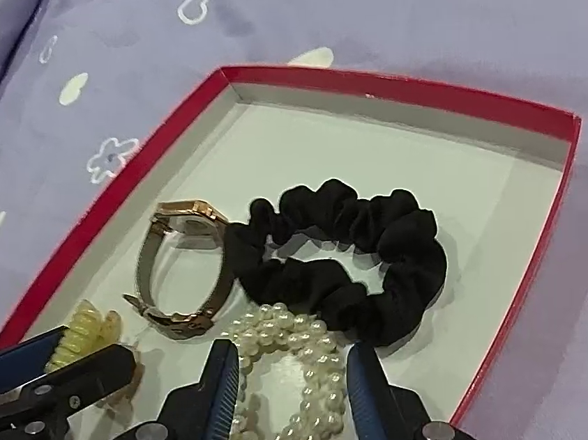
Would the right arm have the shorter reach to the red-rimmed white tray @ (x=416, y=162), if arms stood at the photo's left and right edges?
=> Yes.
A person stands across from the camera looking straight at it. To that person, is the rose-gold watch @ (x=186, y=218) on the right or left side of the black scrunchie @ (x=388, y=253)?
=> Right.
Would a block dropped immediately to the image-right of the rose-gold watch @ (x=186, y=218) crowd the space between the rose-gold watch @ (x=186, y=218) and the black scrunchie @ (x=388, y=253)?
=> Yes.
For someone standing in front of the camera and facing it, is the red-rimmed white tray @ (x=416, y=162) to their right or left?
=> Left.
